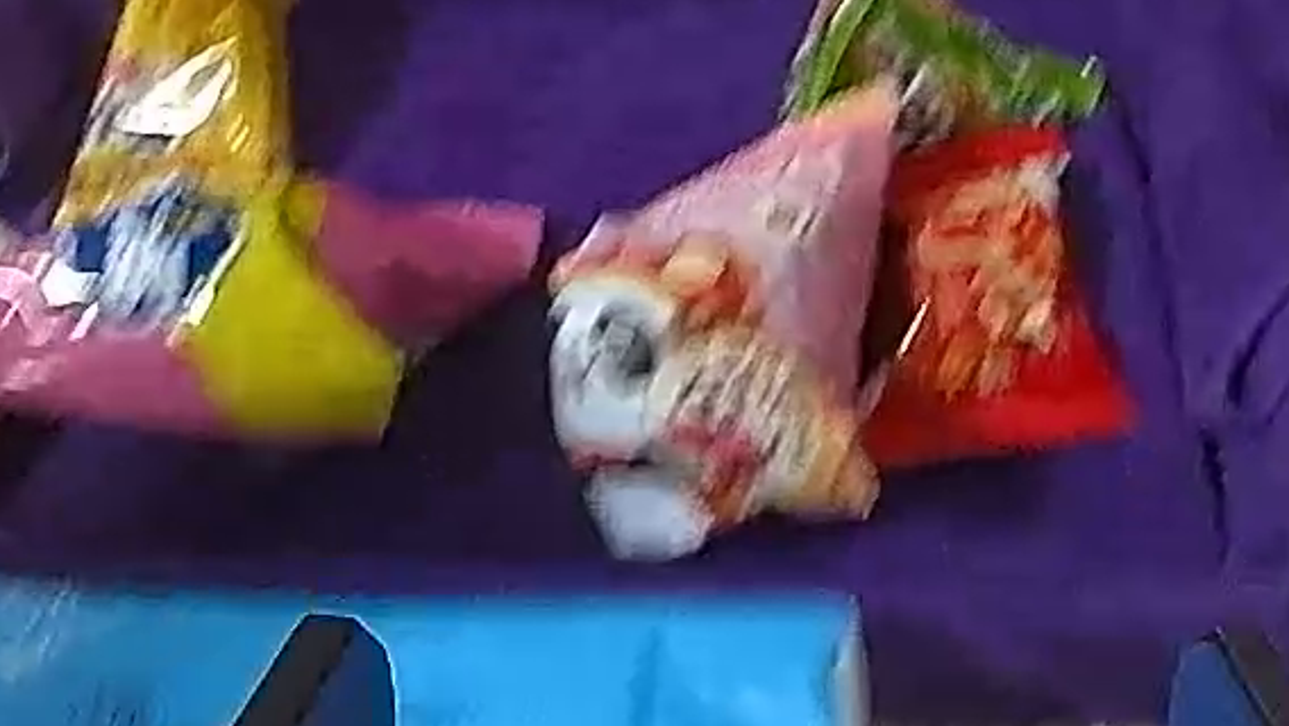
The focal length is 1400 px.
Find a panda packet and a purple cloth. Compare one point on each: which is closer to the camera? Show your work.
Panda packet: pixel (711, 332), depth ≈ 23.1 cm
Purple cloth: pixel (575, 85), depth ≈ 35.3 cm
Compare the depths: 23.1 < 35.3
Closer: panda packet
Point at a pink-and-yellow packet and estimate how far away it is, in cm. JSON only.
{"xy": [212, 289], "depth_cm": 24.2}
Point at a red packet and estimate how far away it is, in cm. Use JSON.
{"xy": [981, 307], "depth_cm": 26.8}
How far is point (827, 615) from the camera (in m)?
0.196
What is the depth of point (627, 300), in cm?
23.3
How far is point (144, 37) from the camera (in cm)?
31.8
